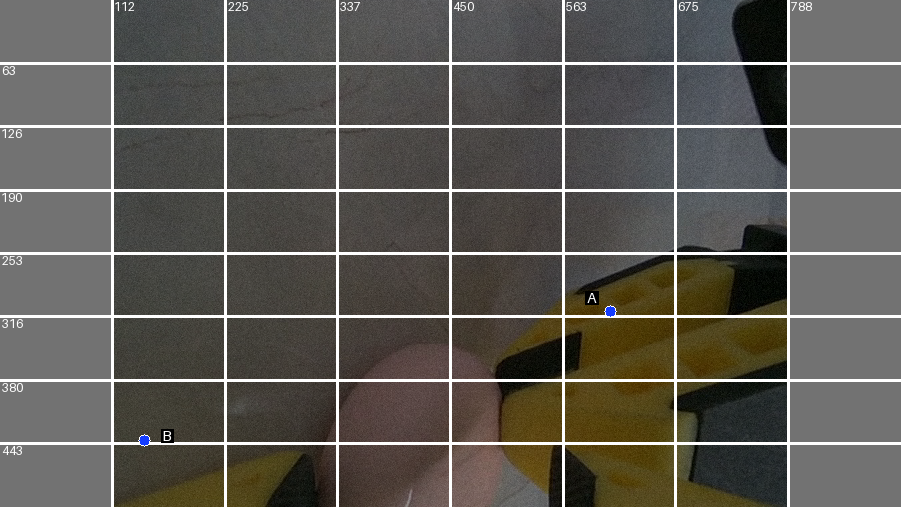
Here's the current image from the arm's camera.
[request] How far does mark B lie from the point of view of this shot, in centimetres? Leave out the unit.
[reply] 7.2
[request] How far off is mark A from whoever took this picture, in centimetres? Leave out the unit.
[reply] 13.0
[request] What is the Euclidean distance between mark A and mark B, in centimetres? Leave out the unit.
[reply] 10.2
